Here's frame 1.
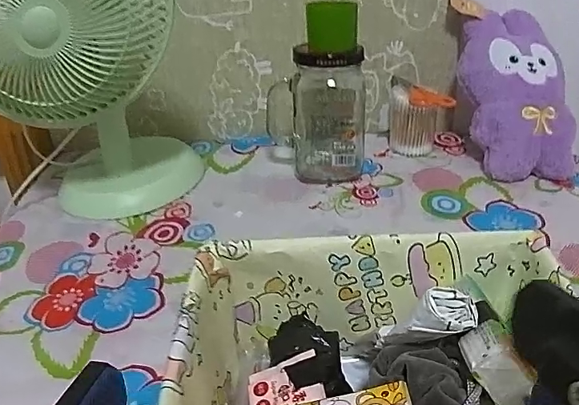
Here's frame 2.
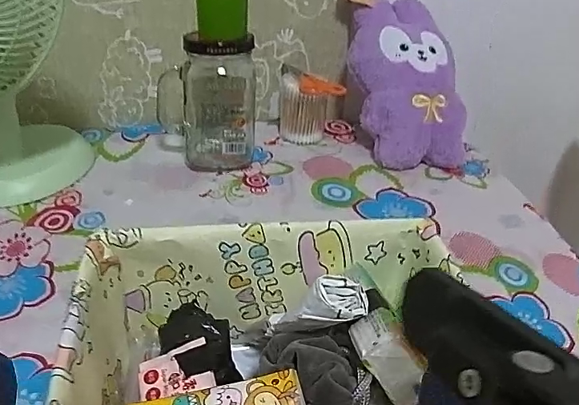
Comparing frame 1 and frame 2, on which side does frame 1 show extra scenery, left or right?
Left
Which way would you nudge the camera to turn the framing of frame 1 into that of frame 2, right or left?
Right
